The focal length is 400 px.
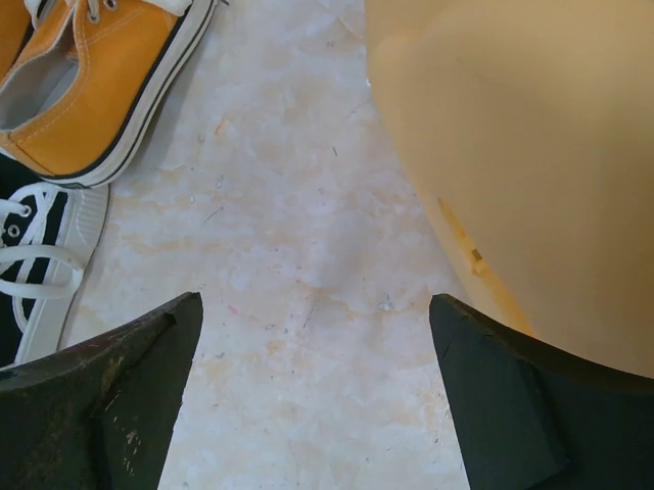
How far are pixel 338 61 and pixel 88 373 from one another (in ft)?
0.929

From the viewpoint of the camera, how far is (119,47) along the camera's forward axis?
25.2 centimetres

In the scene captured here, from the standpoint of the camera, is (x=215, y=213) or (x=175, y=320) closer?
(x=175, y=320)

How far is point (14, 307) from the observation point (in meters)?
0.267

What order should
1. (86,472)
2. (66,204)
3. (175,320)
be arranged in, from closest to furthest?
(86,472)
(175,320)
(66,204)

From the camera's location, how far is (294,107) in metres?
0.304

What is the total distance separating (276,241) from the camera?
0.984ft

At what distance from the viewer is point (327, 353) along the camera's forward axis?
292mm

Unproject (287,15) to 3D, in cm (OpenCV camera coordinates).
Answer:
(-3.0, -18.1, 30.8)

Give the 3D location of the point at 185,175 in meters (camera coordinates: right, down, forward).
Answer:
(-0.110, -0.057, 0.311)

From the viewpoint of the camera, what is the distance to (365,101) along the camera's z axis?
0.977ft

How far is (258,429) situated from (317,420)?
0.148ft

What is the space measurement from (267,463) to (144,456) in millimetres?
217

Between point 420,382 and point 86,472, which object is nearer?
point 86,472

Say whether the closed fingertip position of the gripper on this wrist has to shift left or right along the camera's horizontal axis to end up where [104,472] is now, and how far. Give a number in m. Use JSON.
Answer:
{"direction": "left", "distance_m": 0.044}

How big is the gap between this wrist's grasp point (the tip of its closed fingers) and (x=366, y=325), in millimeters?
148

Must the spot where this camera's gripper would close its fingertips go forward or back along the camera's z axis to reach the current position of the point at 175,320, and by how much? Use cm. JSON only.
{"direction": "back", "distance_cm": 2.5}

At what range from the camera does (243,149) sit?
0.306m

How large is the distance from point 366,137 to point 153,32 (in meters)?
0.161

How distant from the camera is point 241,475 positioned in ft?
0.965

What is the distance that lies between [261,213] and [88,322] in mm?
163

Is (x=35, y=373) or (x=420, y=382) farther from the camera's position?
(x=420, y=382)

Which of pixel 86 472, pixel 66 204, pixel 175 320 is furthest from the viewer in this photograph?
pixel 66 204

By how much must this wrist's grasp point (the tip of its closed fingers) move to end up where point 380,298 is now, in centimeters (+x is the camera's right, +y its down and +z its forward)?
(4.2, 1.6, 14.0)

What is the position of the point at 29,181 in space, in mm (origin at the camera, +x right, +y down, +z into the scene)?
(-210, -48, 280)

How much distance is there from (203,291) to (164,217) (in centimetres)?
6.6

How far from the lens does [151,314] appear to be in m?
0.122
